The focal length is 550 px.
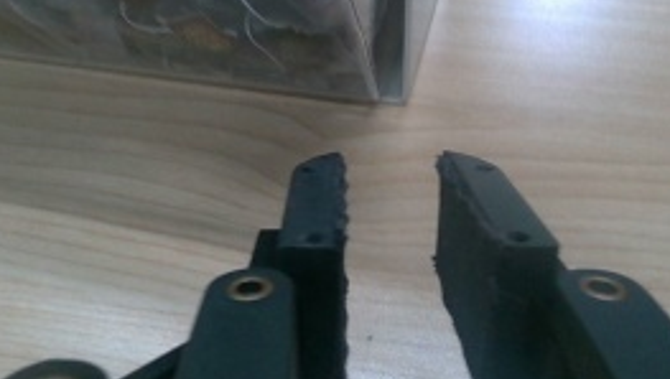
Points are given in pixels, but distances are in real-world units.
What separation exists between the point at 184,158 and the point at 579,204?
13.2 cm

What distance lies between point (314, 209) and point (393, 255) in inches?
3.16

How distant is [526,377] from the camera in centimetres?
7.9

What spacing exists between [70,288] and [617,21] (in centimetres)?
22.7

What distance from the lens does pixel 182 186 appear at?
18.7 cm

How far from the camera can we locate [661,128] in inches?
7.30

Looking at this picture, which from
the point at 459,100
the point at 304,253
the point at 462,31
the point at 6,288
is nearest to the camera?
the point at 304,253

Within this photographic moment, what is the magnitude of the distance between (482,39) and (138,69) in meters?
0.140

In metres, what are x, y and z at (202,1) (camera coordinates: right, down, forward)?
(-0.038, -0.054, 0.155)

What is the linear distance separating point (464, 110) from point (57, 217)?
0.145 metres

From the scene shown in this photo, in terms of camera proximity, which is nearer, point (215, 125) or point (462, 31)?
point (215, 125)

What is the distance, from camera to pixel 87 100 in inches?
8.63

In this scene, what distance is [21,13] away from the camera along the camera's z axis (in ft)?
0.627

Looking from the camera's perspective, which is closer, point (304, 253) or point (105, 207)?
point (304, 253)

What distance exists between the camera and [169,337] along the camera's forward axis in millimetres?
154

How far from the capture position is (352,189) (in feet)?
0.591

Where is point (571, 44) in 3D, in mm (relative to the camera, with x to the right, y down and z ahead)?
(95, -58, 217)

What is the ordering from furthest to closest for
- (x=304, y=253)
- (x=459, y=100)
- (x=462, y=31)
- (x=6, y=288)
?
(x=462, y=31)
(x=459, y=100)
(x=6, y=288)
(x=304, y=253)

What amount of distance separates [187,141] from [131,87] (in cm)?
4.3

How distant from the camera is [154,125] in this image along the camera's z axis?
0.679 ft

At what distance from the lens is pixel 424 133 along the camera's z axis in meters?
0.193

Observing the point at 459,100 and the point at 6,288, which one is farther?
the point at 459,100

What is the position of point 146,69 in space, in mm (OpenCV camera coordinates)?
(-75, -48, 220)
